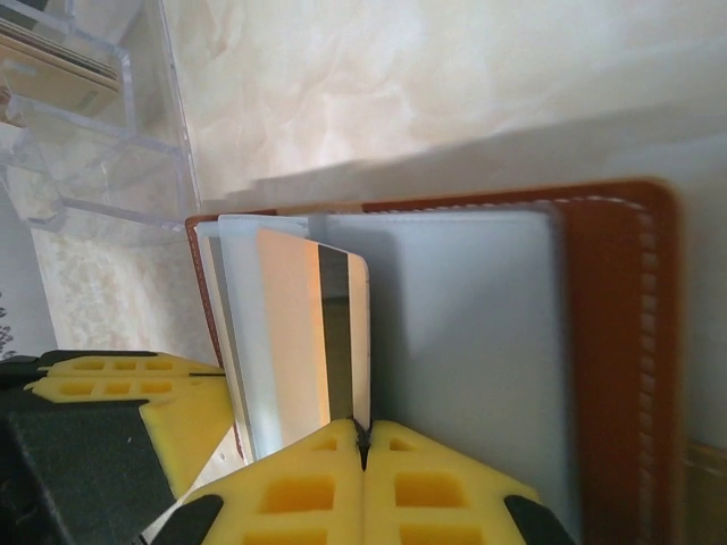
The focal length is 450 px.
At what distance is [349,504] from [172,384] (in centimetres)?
11.4

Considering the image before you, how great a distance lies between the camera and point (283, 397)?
0.437 ft

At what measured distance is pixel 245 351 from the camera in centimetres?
14.7

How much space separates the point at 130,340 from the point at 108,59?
7.50 inches

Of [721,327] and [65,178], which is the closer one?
[721,327]

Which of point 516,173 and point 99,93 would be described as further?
point 99,93

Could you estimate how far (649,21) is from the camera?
0.204ft

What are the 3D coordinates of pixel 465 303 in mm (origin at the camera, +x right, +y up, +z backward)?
(19, -5, -83)

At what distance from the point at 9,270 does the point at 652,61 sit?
705mm

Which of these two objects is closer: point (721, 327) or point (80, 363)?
point (721, 327)

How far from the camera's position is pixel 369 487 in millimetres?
66

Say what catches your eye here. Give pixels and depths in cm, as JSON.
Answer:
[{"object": "card holder", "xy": [619, 342], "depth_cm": 6.8}, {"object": "credit card", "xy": [300, 342], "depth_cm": 11.6}]

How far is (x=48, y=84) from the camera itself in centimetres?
15.3

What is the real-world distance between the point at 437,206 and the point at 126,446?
118mm

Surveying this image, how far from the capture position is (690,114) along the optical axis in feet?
0.200

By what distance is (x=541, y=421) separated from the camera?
0.252ft

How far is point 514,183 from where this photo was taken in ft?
0.267

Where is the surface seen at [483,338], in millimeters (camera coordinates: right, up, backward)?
(22, -11, -81)
